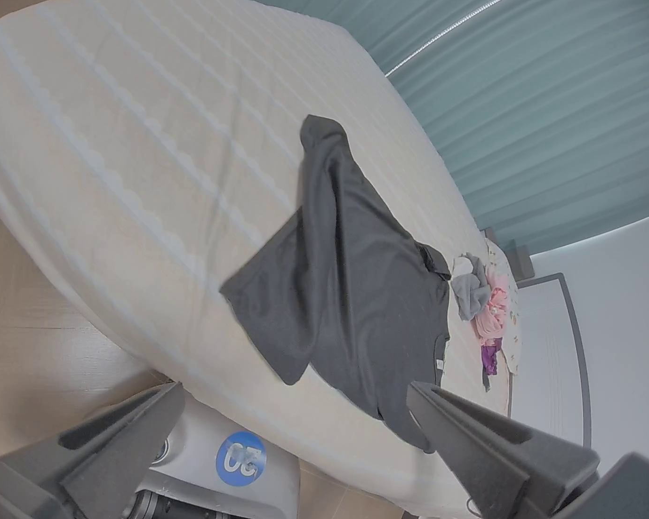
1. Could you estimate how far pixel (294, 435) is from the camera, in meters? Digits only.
0.237
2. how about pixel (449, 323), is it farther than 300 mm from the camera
yes
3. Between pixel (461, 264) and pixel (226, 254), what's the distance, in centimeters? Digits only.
73.9
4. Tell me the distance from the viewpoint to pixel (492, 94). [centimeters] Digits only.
114.5
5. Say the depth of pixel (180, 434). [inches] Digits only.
10.5
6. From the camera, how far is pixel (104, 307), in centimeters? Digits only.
16.3
